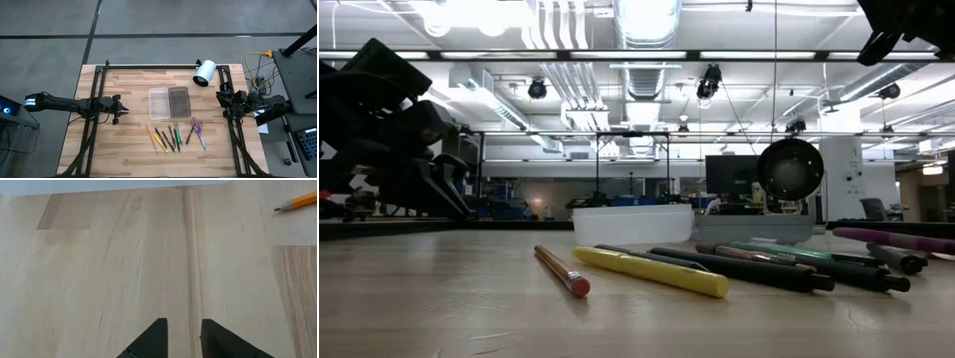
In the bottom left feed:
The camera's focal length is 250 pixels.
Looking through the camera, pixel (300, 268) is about 6.5 in away.
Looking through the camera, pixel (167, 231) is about 7.5 in away.
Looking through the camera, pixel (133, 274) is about 6.7 in away.
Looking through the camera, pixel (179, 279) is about 6.5 in away.
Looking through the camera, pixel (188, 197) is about 8.4 in away.
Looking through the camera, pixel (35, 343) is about 5.7 in away.
